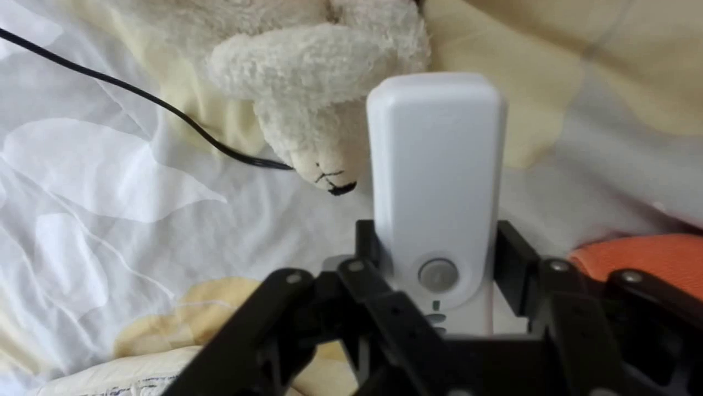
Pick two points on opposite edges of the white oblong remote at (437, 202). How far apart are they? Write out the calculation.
Real size ≈ 4.2 cm
Endpoints: (372, 199), (498, 206)
Size in the image = sqrt((498 - 372)^2 + (206 - 199)^2) = 126 px
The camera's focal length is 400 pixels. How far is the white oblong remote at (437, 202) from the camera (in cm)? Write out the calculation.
Distance from the camera = focal length * real size / size in the image = 400 * 4.2 / 126 = 13.3 cm
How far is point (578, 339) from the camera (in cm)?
8.5
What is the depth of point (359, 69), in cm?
15.8
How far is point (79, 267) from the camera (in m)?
0.42
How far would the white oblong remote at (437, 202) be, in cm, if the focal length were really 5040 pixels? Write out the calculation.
Distance from the camera = focal length * real size / size in the image = 5040 * 4.2 / 126 = 168.0 cm
